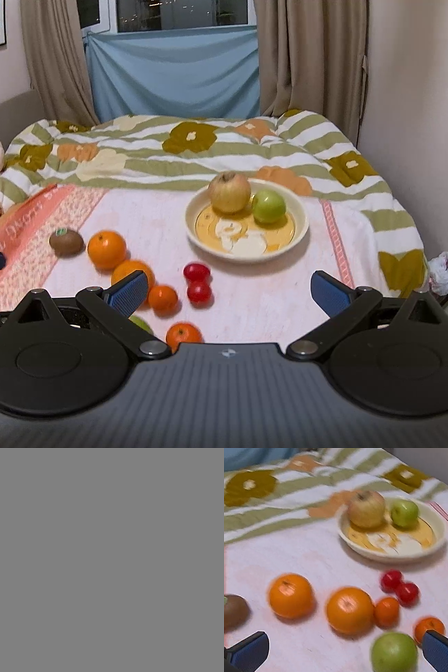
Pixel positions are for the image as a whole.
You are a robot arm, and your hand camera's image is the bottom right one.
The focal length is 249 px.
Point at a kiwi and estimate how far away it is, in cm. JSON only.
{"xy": [227, 612], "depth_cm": 29.6}
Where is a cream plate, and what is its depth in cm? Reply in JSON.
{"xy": [435, 546], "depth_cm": 37.0}
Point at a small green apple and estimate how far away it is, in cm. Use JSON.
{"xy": [404, 513], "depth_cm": 42.6}
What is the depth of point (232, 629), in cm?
31.3
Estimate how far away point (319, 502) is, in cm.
89.1
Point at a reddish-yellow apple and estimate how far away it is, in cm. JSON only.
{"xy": [367, 508], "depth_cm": 41.0}
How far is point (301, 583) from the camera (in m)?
0.31
